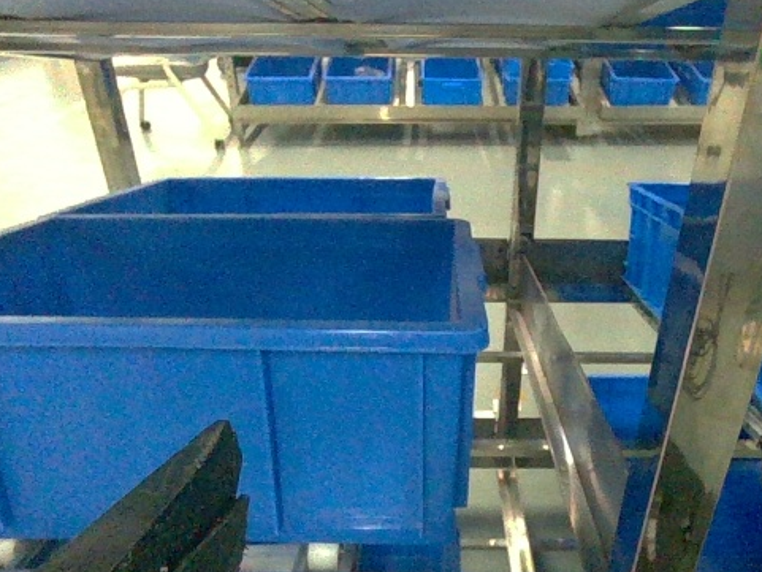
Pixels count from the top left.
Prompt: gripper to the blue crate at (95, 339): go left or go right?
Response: left

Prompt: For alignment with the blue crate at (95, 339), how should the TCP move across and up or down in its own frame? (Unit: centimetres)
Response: left by 22.1, then down by 14.6

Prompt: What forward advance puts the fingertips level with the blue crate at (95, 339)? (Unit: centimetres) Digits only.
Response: 24.4

